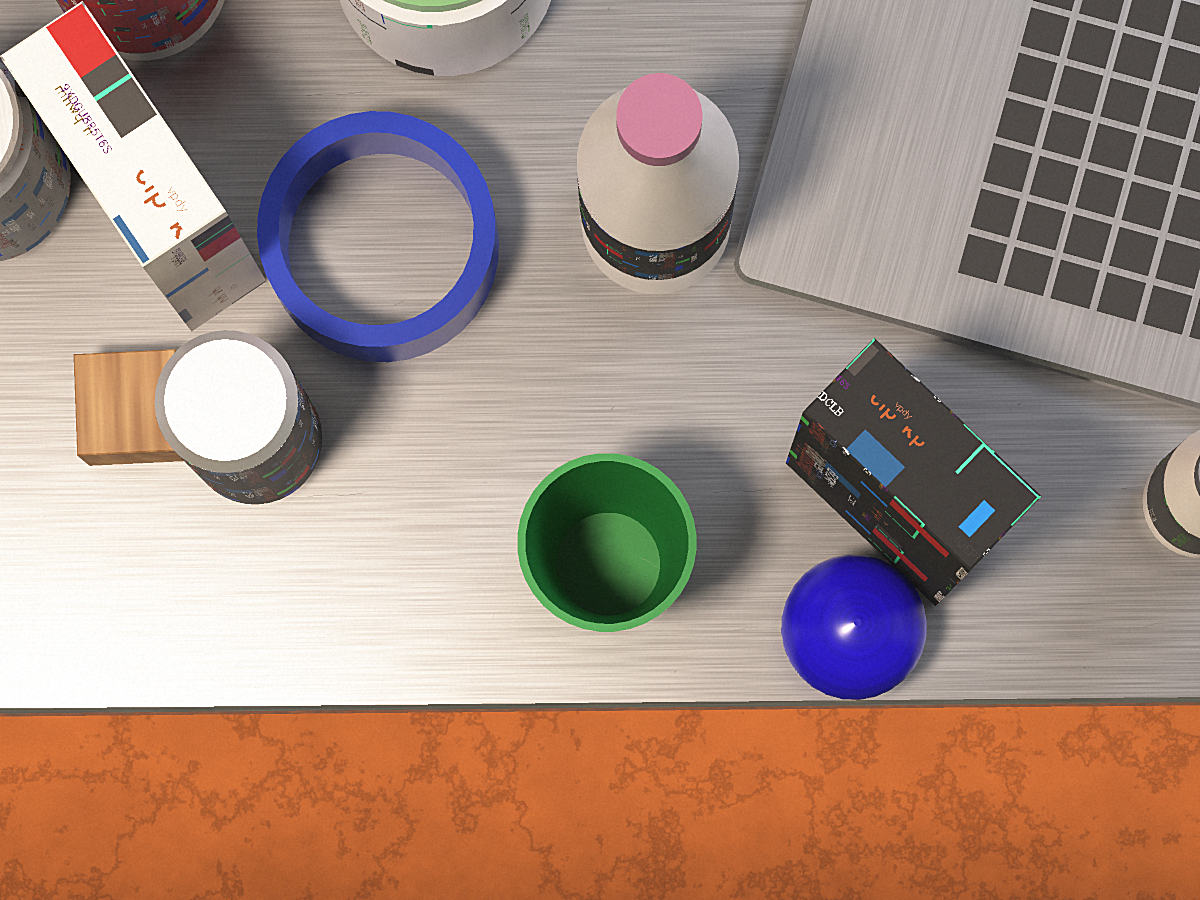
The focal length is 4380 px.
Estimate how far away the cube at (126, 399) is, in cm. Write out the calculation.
Actual size ≈ 4.4 cm
Edge pixels: (124, 352), (130, 463)
Size in the image = sqrt((130 - 124)^2 + (463 - 352)^2) = 111 px
Depth = focal length * actual size / size in the image = 4380 * 4.4 / 111 = 173.6 cm
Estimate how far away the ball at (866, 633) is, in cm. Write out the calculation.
Actual size ≈ 5.6 cm
Edge pixels: (789, 594), (918, 659)
Size in the image = sqrt((918 - 789)^2 + (659 - 594)^2) = 144 px
Depth = focal length * actual size / size in the image = 4380 * 5.6 / 144 = 170.3 cm
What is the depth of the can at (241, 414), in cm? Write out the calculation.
Actual size ≈ 5.2 cm
Edge pixels: (190, 467), (289, 367)
Size in the image = sqrt((289 - 190)^2 + (467 - 367)^2) = 141 px
Depth = focal length * actual size / size in the image = 4380 * 5.2 / 141 = 161.5 cm
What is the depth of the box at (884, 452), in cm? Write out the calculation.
Actual size ≈ 8.2 cm
Edge pixels: (821, 392), (988, 551)
Size in the image = sqrt((988 - 821)^2 + (551 - 392)^2) = 231 px
Depth = focal length * actual size / size in the image = 4380 * 8.2 / 231 = 155.5 cm
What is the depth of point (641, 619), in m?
1.63
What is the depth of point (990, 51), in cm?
174.7
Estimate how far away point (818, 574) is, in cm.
169.4
